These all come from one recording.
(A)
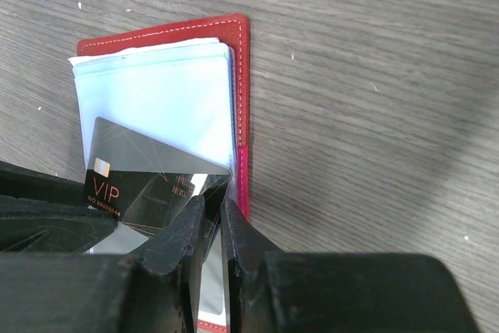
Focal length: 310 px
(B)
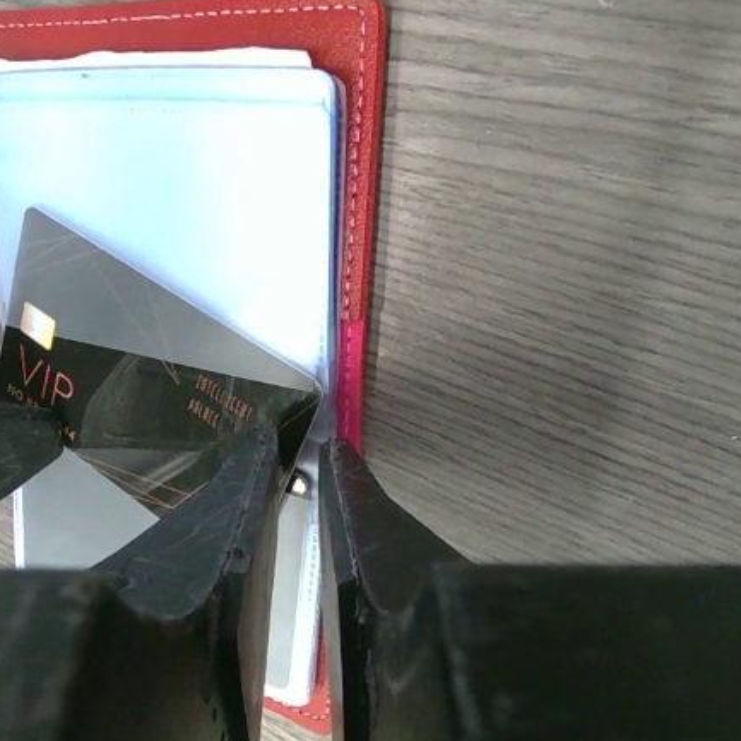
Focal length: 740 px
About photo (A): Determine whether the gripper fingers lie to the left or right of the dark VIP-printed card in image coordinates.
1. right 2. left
1
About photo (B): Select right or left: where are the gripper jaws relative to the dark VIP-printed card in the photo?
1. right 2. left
1
